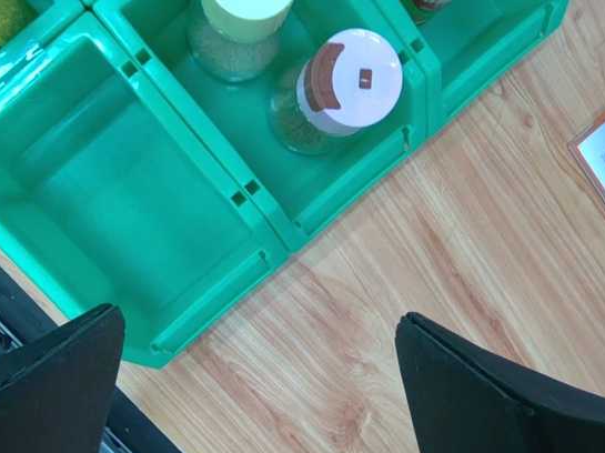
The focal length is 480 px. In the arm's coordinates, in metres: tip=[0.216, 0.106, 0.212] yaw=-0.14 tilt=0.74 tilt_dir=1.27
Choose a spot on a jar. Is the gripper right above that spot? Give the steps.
Jar: at (338, 91)
Where the gripper would land: (221, 245)
Error right in the image ~ 0.051 m
Error up in the image ~ 0.087 m
Image right, in the arm's axes = (cos(yaw), sin(yaw)) = (cos(-0.14), sin(-0.14)) = (0.990, -0.140)
Image up, in the arm's axes = (-sin(yaw), cos(yaw)) = (0.140, 0.990)
Move = error right * image right + error up * image up = 0.051 * (0.990, -0.140) + 0.087 * (0.140, 0.990) = (0.063, 0.079) m
Target = tip + move = (0.216, 0.106) + (0.063, 0.079) = (0.279, 0.185) m
Length of the move = sqrt(0.063**2 + 0.079**2) = 0.101 m
Lined up (within 0.02 m)? 0.101 >= 0.02, so no
